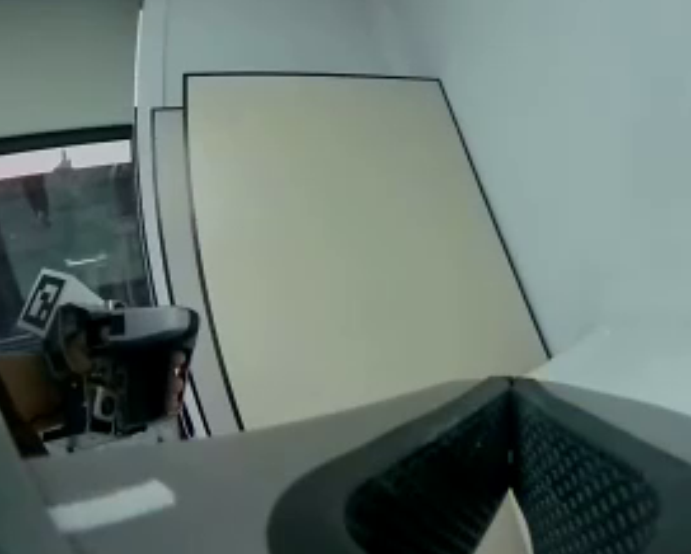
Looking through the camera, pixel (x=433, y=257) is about 46.5 inches away.
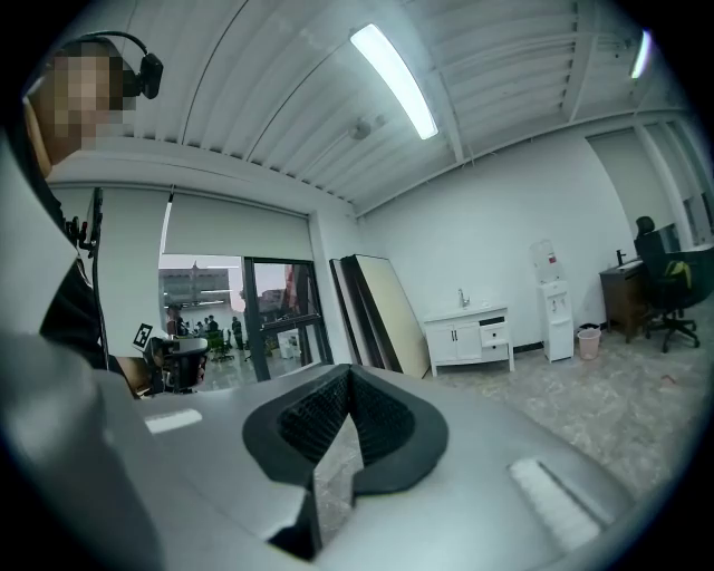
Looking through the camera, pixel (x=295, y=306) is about 84.5 inches away.
